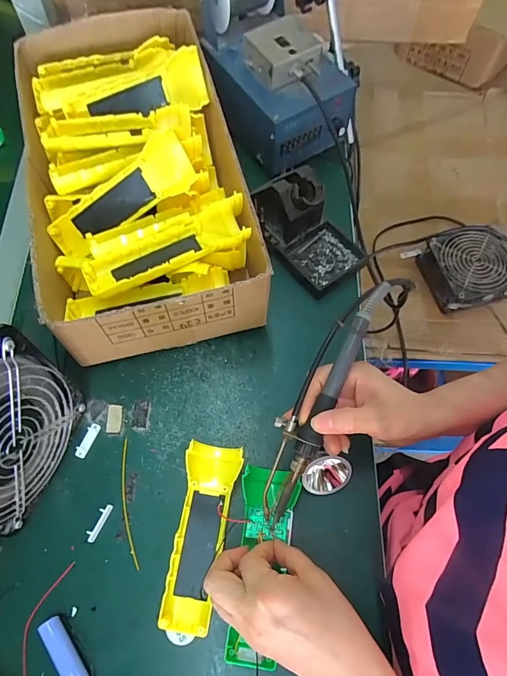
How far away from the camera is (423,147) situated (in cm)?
86.0

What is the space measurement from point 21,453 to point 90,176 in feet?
0.97

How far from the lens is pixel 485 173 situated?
859mm

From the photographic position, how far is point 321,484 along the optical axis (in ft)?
1.07

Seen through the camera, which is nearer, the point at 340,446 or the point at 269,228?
the point at 340,446

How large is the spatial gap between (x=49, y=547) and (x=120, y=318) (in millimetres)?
224

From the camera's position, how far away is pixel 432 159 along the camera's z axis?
859 millimetres

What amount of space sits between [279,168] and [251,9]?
0.18 metres

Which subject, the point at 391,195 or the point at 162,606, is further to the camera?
the point at 391,195

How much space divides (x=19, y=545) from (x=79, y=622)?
0.309 feet

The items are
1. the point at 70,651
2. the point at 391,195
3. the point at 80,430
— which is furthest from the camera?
the point at 391,195

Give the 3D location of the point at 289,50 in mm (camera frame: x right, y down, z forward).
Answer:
(35, -298, 515)

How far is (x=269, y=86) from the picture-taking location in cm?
52.7

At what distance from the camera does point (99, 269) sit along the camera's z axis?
15.40 inches

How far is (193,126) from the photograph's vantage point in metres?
0.50

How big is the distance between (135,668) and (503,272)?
747 millimetres

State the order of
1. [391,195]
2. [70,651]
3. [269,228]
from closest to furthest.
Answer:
1. [70,651]
2. [269,228]
3. [391,195]

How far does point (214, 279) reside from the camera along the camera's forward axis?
0.41 metres

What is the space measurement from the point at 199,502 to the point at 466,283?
0.55 metres

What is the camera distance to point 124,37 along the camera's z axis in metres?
0.60

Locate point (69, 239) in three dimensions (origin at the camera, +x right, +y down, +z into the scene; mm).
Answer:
(-206, -95, 442)

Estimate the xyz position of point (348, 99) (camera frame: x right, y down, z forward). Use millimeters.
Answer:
(106, -257, 531)

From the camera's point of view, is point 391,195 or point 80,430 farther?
point 391,195
